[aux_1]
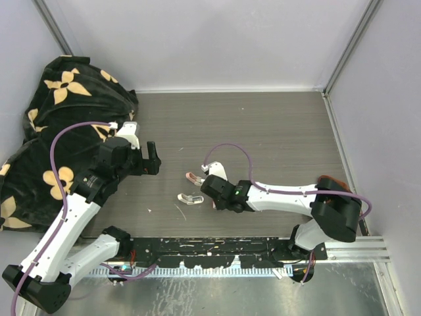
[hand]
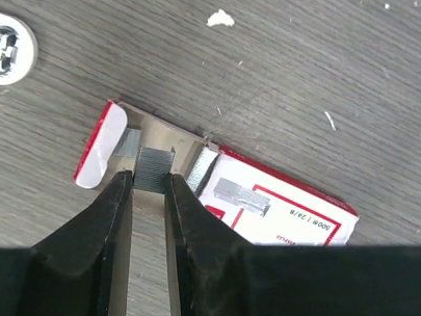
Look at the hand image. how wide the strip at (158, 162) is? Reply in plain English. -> About 0.012 m.
